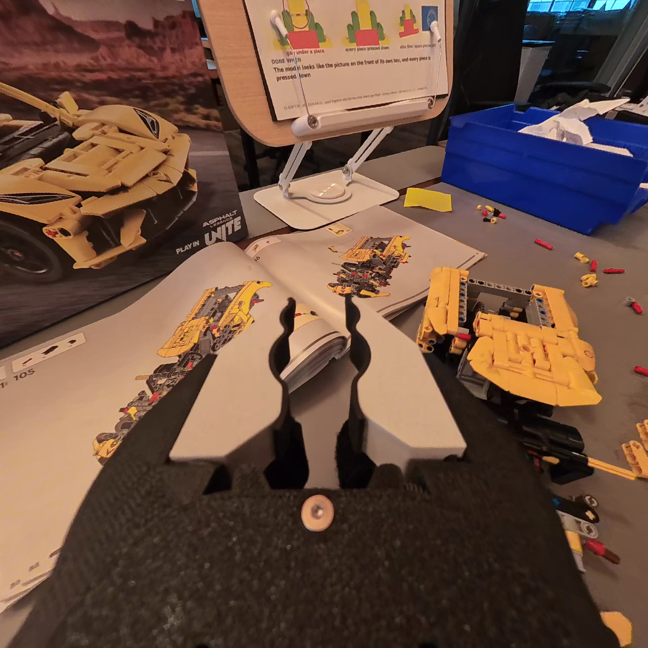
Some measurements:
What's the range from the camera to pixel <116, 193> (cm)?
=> 26 cm
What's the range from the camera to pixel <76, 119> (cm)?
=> 22 cm
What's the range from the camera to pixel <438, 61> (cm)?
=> 37 cm
